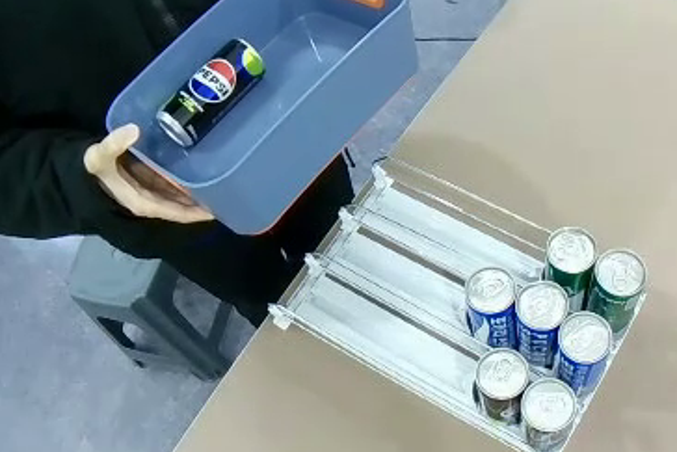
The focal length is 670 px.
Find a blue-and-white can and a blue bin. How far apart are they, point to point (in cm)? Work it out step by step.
Blue-and-white can: pixel (584, 339), depth ≈ 61.5 cm
Blue bin: pixel (328, 19), depth ≈ 69.0 cm
Gap in the image plane ≈ 43.3 cm
Depth gap = 69.0 - 61.5 = 7.5 cm
Straight-line distance = √(gap in the image plane² + depth gap²) = √(43.3² + 7.5²) = 43.9 cm
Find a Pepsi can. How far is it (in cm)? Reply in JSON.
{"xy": [212, 92], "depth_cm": 61.7}
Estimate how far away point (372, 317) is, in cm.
79.9
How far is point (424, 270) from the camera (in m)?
0.816
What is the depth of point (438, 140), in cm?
89.3
